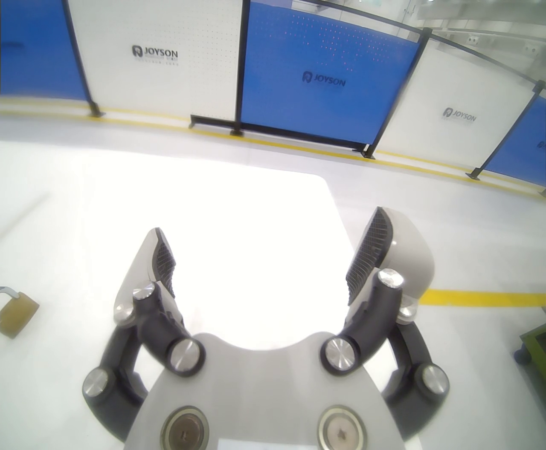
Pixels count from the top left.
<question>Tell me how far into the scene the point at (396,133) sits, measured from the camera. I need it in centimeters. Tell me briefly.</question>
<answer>The depth of the point at (396,133) is 206.9 centimeters.</answer>
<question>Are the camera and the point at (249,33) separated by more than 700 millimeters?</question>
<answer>Yes</answer>
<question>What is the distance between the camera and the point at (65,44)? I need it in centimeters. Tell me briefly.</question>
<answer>The point at (65,44) has a depth from the camera of 155.1 centimeters.</answer>
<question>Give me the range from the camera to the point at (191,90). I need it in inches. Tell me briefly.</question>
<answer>From the lens, the point at (191,90) is about 72.6 inches away.</answer>
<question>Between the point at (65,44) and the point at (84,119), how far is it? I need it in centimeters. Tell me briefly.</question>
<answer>As the crow flies, the point at (84,119) to the point at (65,44) is 62.4 centimeters.</answer>
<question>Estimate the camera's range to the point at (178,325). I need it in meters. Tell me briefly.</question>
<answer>Seen from the camera, the point at (178,325) lies at a depth of 0.075 meters.</answer>
